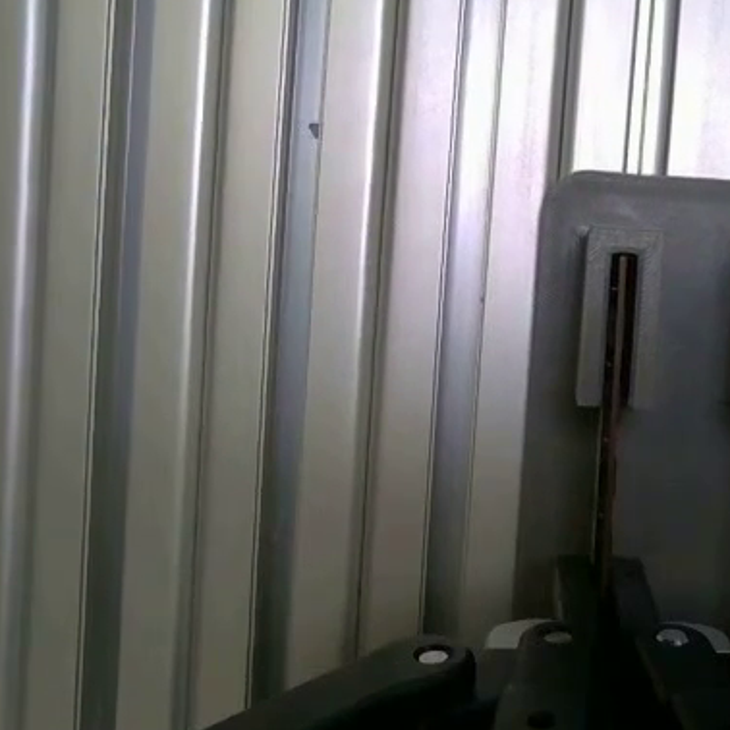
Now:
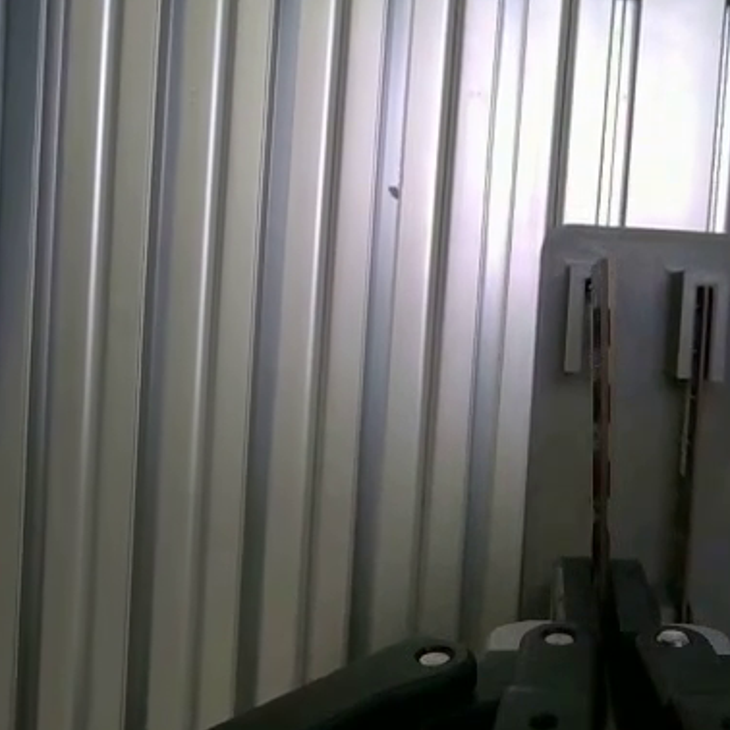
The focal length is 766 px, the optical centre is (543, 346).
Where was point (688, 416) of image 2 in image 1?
out of view
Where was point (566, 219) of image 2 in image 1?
[578, 163]
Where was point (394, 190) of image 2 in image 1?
[315, 124]
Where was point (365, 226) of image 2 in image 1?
[268, 177]
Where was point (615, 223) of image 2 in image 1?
[651, 168]
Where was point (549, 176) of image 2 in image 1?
[551, 101]
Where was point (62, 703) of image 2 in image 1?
out of view
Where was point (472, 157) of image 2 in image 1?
[432, 71]
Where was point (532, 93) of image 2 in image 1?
out of view
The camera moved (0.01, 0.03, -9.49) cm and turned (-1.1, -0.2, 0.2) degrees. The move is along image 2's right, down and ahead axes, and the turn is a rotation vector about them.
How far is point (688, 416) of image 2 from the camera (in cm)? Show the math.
Match in image 1: out of view, so can't triangulate
Depth ≈ 25.3 cm
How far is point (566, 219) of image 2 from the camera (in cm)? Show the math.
Match in image 1: (578, 163)
Lens distortion: small
Without the rotation = (578, 163) rotated by (1.1, 0.2, -0.2) degrees = (580, 147)
Shift in y = 147 - 219 = -72 px
Pixels from centre = 147 - 346 = -199 px
Depth = (focal length · move down - pixels from centre · move ahead) / shift = (766 · 0.03 - (-199) · (-9.49)) / (-72) = (22.98 - 1888.51) / (-72) = -1865.53 / (-72) = 25.9 cm
